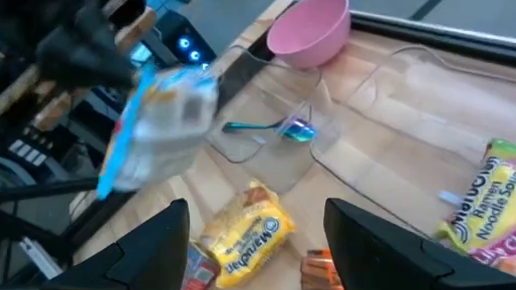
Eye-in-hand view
If a curtain were drawn across the photo starting from the left edge, would the ramen packet at 499,228 be hidden before the centre is? no
Sliding the ramen packet at 499,228 straight sideways out of the frame, which way is the longer trip, right or left? left
